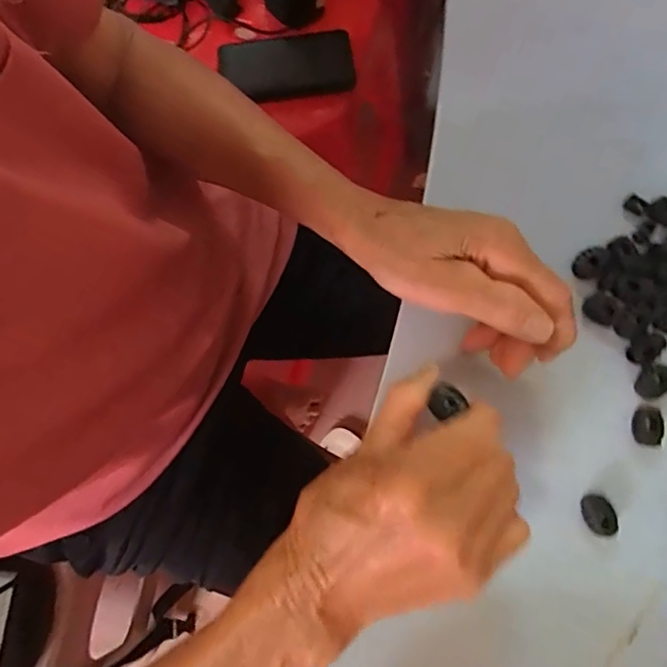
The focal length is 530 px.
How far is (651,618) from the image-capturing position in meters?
0.286

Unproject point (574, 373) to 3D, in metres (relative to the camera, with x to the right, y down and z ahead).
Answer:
(0.141, 0.022, 0.306)

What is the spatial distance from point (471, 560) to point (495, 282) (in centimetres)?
12.3

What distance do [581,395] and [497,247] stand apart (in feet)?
0.361

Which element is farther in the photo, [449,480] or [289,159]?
[289,159]

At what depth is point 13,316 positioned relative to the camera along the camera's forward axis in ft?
0.759

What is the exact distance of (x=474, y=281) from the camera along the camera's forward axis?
0.255m

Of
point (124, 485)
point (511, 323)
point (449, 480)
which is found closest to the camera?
point (449, 480)

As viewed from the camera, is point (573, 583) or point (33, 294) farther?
point (573, 583)

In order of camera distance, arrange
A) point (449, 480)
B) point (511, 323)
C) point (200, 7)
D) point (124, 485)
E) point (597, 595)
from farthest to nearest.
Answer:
point (200, 7) → point (124, 485) → point (597, 595) → point (511, 323) → point (449, 480)

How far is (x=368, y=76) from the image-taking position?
102.6 cm

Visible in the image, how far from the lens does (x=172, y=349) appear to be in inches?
14.61

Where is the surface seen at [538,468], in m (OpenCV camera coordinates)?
(0.116, 0.075, 0.302)

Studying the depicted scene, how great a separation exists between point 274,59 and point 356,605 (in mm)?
591

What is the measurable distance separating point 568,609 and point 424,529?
0.140 m

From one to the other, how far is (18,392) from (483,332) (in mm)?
235

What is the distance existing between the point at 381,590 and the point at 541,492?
0.387ft

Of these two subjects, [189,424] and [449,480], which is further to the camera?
[189,424]

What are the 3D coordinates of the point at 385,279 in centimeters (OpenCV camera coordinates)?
(2.8, -2.9, 27.8)

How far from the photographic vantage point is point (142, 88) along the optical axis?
318mm

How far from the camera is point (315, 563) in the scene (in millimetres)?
241

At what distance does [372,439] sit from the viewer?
26.1 cm

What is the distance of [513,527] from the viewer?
0.251m
